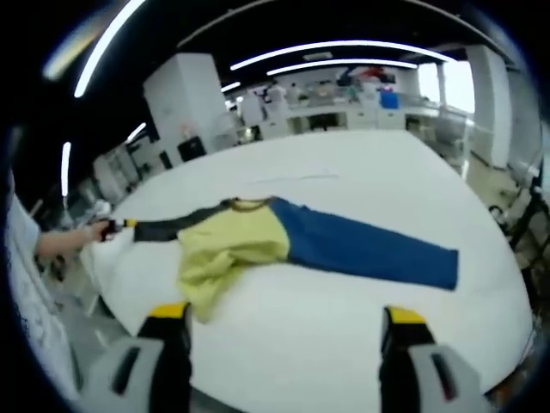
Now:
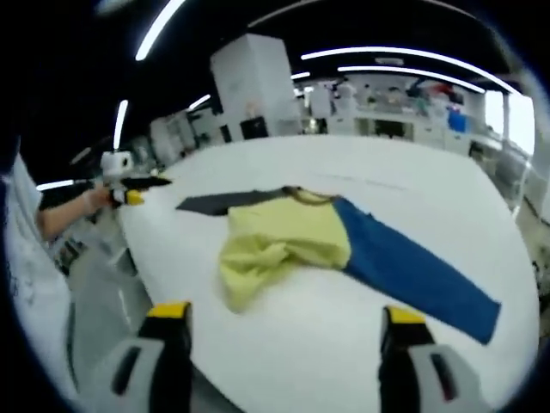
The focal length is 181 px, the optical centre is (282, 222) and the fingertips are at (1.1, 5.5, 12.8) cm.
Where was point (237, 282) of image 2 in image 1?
[196, 295]
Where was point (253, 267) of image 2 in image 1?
[206, 278]
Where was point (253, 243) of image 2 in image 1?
[201, 258]
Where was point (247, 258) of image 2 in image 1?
[200, 272]
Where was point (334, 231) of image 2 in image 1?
[273, 229]
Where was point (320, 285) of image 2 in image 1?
[268, 279]
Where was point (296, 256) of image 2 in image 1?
[242, 260]
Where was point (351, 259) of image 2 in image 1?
[291, 250]
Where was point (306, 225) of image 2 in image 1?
[247, 231]
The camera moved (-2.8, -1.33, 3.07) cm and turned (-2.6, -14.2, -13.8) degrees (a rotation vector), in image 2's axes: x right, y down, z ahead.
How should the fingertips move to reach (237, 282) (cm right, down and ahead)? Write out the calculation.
In image 1: (196, 295)
Lens distortion: too large to triangulate
Depth ≈ 23.7 cm
Right of the camera ≈ -6.3 cm
Down from the camera ≈ 8.4 cm
Offset = (right, down, depth) − fingertips = (-6.3, 8.4, 23.7) − (1.1, 5.5, 12.8) = (-7.4, 2.9, 10.9) cm
Is that point where the fingertips would close? no
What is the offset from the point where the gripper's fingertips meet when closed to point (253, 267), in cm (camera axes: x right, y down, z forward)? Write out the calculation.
In image 1: (206, 278)
Lens distortion: too large to triangulate
Depth ≈ 26.6 cm
Right of the camera ≈ -4.4 cm
Down from the camera ≈ 6.8 cm
Offset = (right, down, depth) − fingertips = (-4.4, 6.8, 26.6) − (1.1, 5.5, 12.8) = (-5.5, 1.3, 13.8) cm
Is that point where the fingertips would close? no
